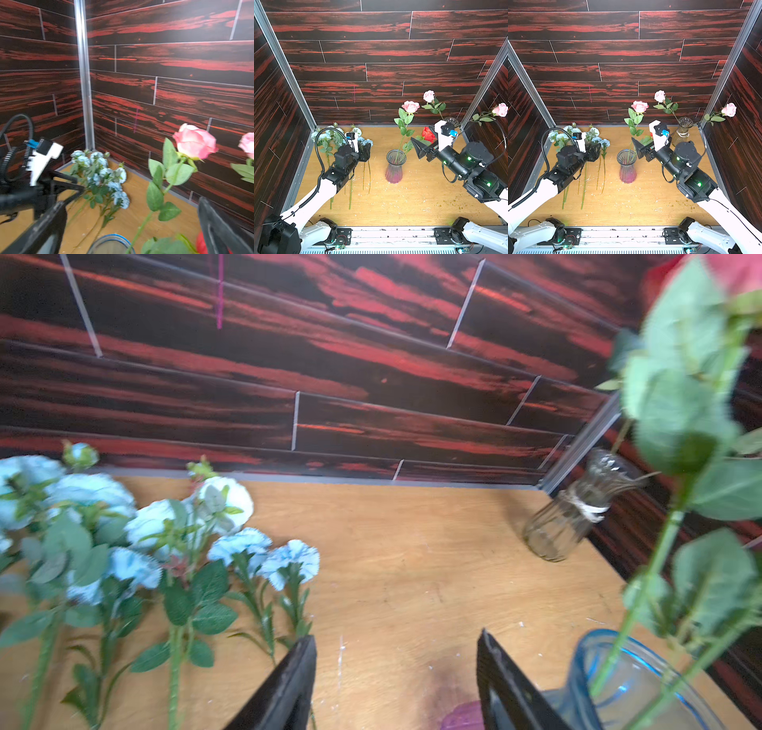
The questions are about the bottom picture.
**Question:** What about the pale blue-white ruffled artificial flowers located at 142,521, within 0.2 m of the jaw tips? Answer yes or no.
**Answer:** no

